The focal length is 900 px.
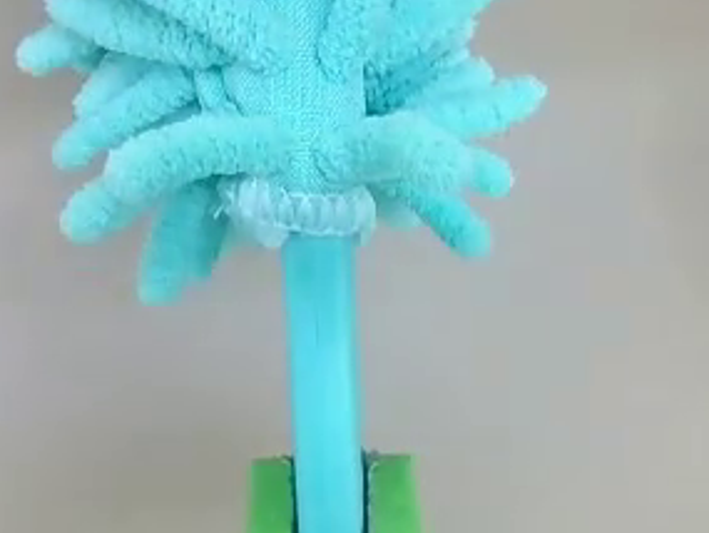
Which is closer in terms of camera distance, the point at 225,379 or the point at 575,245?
the point at 225,379

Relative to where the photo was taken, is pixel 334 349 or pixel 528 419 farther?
pixel 528 419

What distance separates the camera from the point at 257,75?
4.02 inches

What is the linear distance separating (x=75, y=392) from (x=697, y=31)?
1.061 feet

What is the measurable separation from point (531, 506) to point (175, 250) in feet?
0.985

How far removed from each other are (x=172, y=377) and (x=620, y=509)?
0.680 ft

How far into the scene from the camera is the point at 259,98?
0.336 ft

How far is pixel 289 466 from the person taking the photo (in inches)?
5.40

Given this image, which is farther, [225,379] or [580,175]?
[580,175]

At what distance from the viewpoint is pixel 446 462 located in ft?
1.213

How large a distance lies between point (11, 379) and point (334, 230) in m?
0.262

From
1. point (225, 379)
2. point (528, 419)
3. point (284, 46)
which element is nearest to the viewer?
point (284, 46)

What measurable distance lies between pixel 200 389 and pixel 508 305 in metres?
0.133

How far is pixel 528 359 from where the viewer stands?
37.9 cm

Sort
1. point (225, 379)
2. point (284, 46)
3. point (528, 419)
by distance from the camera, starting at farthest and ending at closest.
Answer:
point (528, 419), point (225, 379), point (284, 46)

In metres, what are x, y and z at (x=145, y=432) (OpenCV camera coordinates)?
(-0.081, 0.065, 0.343)

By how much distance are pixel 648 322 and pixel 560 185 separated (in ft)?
0.243

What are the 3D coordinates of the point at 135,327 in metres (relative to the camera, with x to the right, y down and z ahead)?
(-0.085, 0.024, 0.343)

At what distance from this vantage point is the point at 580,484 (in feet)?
1.259

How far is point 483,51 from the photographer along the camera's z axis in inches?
14.86

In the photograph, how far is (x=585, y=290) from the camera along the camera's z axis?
1.264 ft

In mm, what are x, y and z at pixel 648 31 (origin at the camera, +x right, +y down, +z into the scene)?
(137, -109, 396)

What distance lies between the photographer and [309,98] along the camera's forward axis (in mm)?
103
